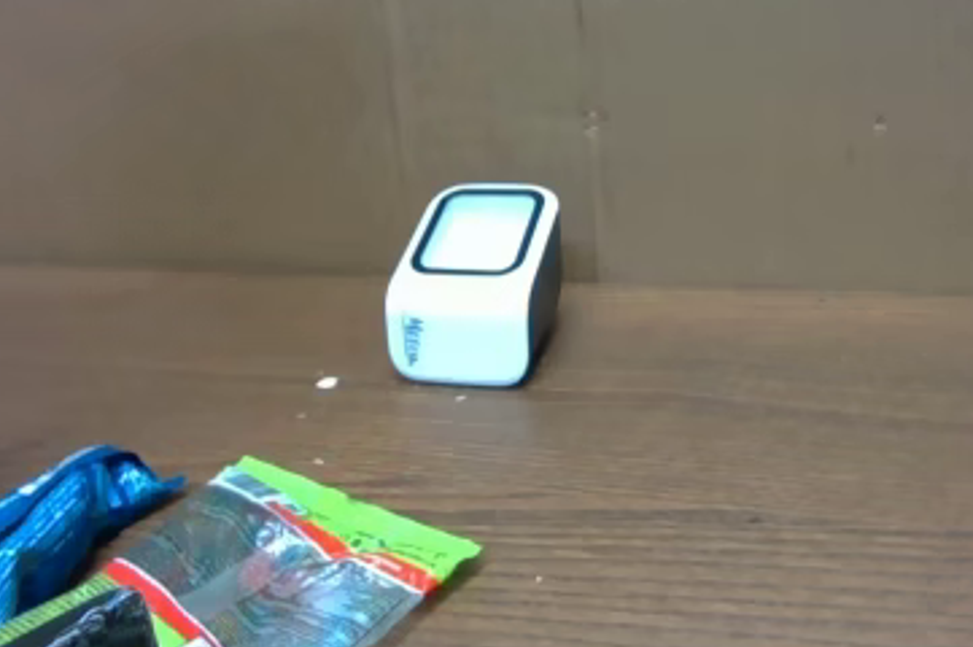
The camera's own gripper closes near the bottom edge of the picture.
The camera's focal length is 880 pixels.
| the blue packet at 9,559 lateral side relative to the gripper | left |
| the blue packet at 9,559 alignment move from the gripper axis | 9.1 inches left / 6.5 inches down |
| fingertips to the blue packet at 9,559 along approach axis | 8.1 inches |
